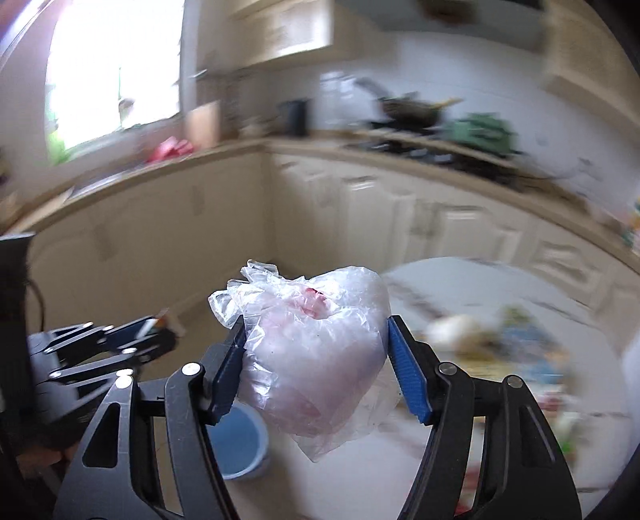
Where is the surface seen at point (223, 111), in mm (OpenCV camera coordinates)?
(-615, -964, 1342)

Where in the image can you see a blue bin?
(240,444)

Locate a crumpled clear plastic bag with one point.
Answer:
(316, 348)

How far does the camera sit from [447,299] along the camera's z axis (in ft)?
1.01

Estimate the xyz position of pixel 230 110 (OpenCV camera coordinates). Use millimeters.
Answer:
(-579, -988, 1373)

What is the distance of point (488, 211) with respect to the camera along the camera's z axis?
63.7 centimetres

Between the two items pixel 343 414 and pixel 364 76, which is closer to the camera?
pixel 343 414

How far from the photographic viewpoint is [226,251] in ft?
3.85

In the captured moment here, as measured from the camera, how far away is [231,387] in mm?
75

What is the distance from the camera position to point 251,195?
1.17 metres

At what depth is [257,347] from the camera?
0.292 ft

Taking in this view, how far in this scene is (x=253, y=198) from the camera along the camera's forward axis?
1182 millimetres

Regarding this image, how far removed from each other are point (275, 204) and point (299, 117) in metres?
0.51

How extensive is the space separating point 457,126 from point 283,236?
0.99 m

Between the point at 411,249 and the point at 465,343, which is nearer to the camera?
the point at 465,343

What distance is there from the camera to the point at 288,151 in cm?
103.7

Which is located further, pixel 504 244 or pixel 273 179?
pixel 273 179

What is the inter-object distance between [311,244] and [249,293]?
3.614 ft

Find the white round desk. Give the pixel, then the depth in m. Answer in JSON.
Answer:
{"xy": [460, 288], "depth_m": 0.327}

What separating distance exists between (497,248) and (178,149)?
1.33 meters
